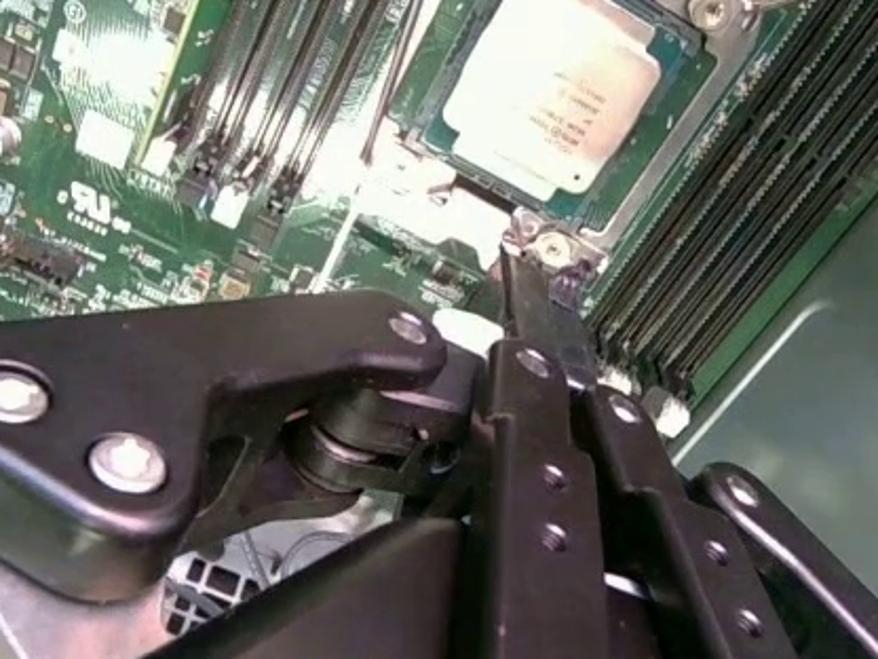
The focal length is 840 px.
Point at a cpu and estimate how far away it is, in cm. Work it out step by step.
Location: (556, 81)
Edges: (478, 42), (627, 135)
Apparent size = √((627 − 478)² + (135 − 42)²) = 176 px
Actual size ≈ 4.3 cm
Depth = focal length × actual size / apparent size = 840 × 4.3 / 176 = 20.5 cm
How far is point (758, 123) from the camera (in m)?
0.208
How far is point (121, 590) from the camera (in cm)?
6.9
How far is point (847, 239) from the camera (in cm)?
22.6
